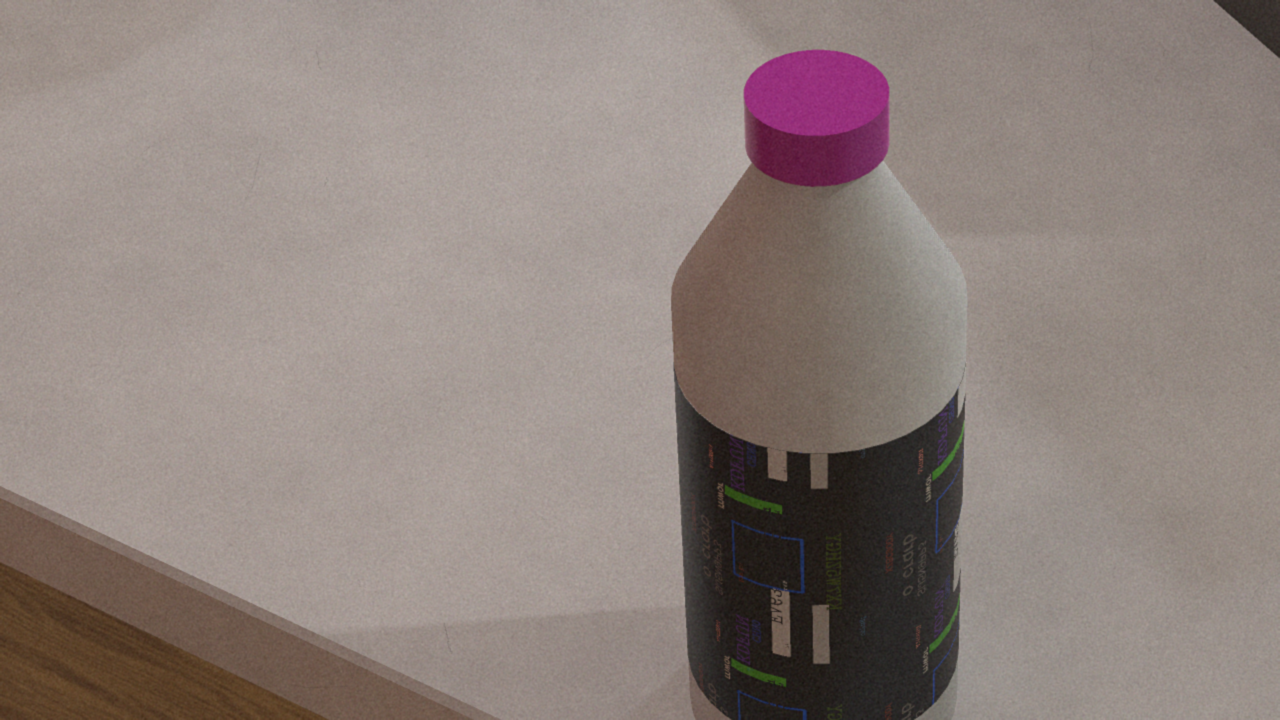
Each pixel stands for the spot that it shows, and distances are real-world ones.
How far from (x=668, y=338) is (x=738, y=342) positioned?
0.663 ft

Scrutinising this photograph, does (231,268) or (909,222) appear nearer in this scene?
(909,222)

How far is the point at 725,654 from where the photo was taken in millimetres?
761

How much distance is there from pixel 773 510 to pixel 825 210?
72 mm

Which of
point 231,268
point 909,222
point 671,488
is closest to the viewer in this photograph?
point 909,222

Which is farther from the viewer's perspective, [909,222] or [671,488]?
[671,488]

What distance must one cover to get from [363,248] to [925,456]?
10.37 inches

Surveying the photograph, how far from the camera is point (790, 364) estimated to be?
697 millimetres

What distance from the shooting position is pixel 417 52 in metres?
1.009

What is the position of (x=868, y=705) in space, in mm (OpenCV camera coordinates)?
(52, 79, 760)

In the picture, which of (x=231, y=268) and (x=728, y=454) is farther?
(x=231, y=268)

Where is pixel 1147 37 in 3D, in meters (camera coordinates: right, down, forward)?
(0.152, -0.096, 0.998)

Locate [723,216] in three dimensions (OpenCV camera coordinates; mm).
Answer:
(18, -30, 707)

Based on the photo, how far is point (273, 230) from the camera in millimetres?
946

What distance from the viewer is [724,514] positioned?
2.401 feet

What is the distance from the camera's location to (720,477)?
0.725m

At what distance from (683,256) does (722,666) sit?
19.2 centimetres

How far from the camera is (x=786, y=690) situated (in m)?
0.757

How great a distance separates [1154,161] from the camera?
0.952m

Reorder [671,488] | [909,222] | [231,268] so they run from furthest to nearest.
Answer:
1. [231,268]
2. [671,488]
3. [909,222]

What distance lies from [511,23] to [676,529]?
0.231m

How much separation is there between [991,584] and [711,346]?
0.152 meters

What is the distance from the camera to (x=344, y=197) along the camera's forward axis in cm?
95.6
